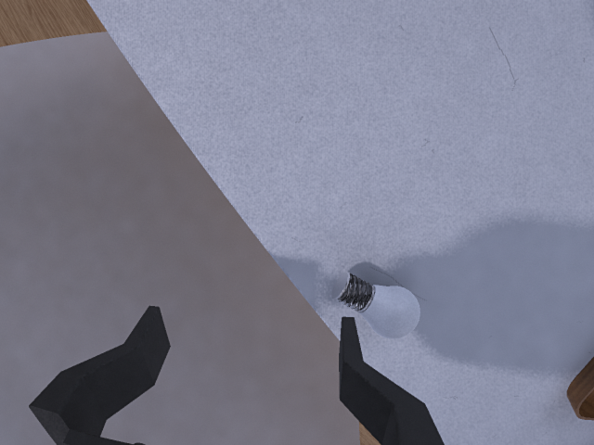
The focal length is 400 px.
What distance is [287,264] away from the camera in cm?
18.2

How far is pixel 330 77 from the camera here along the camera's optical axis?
0.14 m

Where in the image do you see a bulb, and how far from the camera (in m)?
[380,305], 0.166 m

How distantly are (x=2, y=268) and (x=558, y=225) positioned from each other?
42.9 centimetres

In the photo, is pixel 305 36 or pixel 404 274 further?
pixel 404 274

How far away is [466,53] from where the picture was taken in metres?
0.13

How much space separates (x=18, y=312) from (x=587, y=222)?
43.2 cm

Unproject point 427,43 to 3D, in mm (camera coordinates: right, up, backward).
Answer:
(48, 67, -133)

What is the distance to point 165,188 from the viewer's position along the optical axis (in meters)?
0.63

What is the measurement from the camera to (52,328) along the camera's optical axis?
330 mm

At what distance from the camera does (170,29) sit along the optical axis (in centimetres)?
13.7

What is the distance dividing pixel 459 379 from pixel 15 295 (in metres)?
0.37

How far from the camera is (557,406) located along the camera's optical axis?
0.23 metres

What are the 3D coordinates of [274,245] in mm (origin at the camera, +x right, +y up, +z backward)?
(-10, -10, -178)

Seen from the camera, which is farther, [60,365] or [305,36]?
[60,365]

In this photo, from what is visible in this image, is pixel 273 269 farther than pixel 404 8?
Yes

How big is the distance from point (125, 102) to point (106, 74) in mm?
62

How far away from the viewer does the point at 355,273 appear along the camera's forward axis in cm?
18.2
